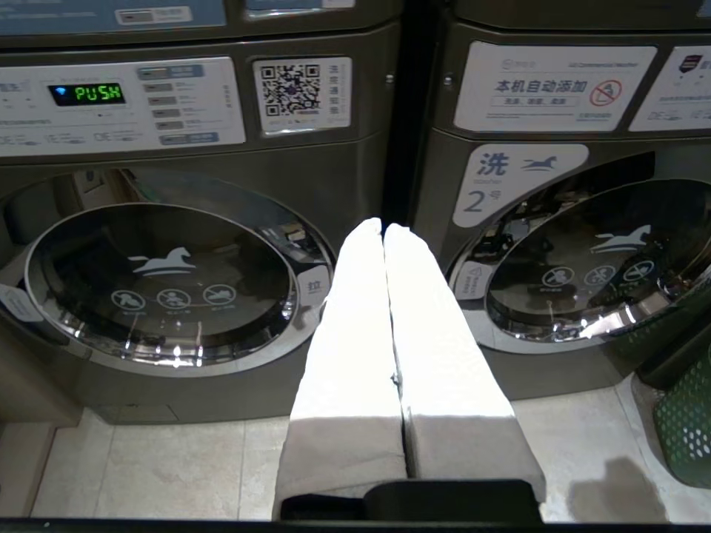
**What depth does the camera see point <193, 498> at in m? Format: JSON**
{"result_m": 1.13}

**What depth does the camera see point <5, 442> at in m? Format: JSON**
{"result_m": 1.14}

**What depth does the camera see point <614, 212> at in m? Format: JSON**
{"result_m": 0.75}

